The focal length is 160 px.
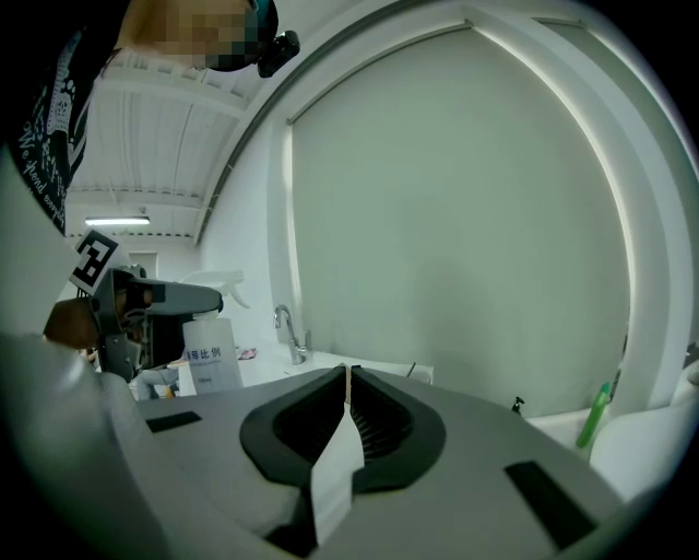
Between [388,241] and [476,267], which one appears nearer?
[476,267]

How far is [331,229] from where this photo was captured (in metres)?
0.844

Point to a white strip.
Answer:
(336, 469)

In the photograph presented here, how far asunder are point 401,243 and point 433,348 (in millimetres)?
434

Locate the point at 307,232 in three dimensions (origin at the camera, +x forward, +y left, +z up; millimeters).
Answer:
(954, 255, 283)

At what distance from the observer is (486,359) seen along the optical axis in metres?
0.460

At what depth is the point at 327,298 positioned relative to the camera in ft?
2.899

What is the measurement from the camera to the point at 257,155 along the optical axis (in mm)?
1041

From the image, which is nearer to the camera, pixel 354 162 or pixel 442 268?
pixel 442 268

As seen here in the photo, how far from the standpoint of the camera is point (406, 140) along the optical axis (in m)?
0.580

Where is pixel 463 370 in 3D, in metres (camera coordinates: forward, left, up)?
(0.507, -0.431, -0.344)

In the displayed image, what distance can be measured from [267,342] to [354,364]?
0.650 m

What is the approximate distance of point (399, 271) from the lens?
25.60 inches

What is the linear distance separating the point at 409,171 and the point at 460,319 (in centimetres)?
61.7

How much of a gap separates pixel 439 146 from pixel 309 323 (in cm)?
111.3

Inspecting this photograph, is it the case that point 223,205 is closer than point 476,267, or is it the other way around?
point 476,267

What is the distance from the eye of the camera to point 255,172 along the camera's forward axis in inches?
41.05

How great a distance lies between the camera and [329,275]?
2.845ft
